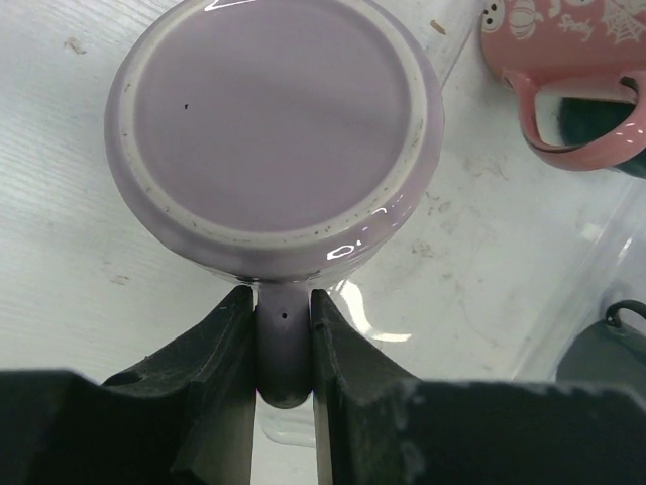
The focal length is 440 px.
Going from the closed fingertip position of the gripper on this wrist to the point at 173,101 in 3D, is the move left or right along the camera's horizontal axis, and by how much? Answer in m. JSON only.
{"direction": "left", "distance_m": 0.029}

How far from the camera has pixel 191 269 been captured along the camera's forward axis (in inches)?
9.96

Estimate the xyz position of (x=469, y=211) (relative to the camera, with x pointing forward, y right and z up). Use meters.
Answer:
(0.316, 0.104, 0.022)

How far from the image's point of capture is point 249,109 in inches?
4.91

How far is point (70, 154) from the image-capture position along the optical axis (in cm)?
20.8

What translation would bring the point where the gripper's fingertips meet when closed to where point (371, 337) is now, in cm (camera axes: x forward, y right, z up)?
(17.6, 4.9, -5.2)

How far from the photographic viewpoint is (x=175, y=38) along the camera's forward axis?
0.13m

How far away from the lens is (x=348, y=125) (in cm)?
12.6

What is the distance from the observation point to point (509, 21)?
240 millimetres

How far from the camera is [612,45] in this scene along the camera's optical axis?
0.19 meters

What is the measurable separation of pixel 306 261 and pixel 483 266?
0.26 meters

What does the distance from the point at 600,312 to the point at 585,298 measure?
3.3 cm

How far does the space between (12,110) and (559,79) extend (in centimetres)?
26.8

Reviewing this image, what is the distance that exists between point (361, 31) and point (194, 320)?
0.640 ft

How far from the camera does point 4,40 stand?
0.18 meters

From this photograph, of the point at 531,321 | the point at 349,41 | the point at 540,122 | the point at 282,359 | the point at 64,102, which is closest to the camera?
the point at 282,359

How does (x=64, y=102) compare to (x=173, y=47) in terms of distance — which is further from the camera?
(x=64, y=102)

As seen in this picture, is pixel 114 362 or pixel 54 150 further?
pixel 114 362

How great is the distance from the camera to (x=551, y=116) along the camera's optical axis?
31.2 cm

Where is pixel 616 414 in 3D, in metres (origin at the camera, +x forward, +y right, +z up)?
(0.033, 0.022, -0.013)

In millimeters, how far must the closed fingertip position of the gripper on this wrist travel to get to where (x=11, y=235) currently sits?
158

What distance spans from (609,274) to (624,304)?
2.8 cm

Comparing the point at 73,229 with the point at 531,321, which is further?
the point at 531,321

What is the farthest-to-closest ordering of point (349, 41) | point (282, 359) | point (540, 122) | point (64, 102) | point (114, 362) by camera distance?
point (540, 122), point (114, 362), point (64, 102), point (349, 41), point (282, 359)

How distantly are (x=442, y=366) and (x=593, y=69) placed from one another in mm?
241

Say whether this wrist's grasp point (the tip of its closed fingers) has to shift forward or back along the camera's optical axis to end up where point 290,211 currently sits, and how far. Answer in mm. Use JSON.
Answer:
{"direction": "back", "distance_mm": 31}

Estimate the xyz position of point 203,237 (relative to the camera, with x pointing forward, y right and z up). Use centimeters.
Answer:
(11.4, -3.2, 0.1)
